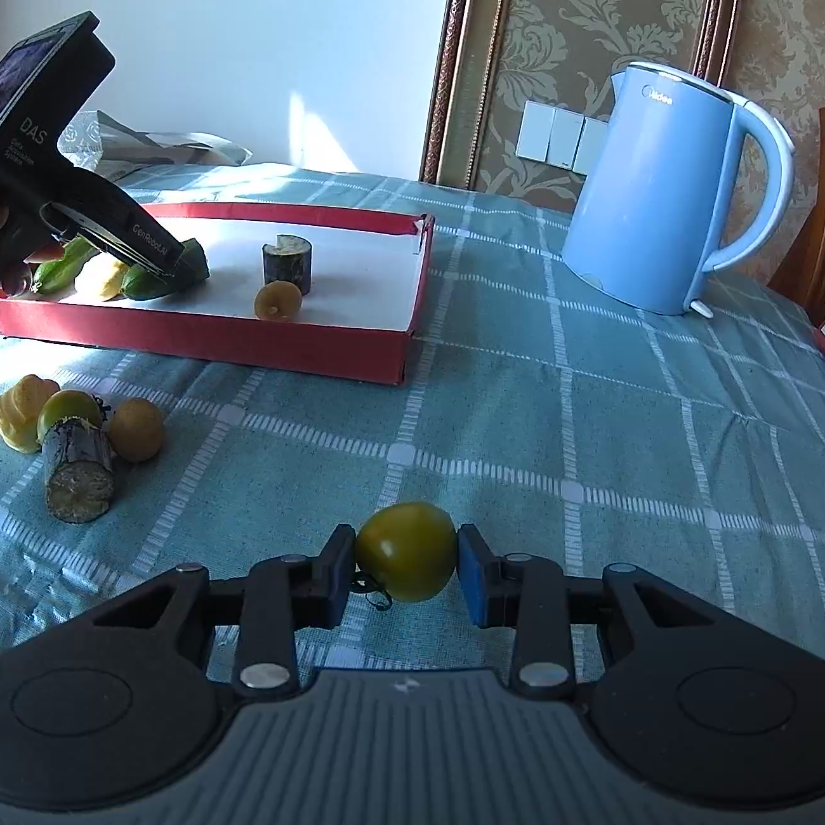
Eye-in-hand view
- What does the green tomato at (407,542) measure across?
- 2.9 cm
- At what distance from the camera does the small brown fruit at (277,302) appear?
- 28.4 cm
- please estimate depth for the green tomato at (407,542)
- 13.0 cm
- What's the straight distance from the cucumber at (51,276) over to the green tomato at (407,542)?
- 35.0 cm
